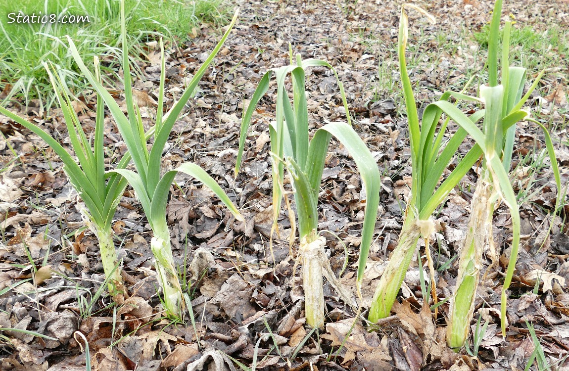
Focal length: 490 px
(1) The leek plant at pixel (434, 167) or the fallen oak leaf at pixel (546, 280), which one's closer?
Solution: The leek plant.
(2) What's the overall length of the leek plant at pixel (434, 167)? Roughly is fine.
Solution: 380 mm.
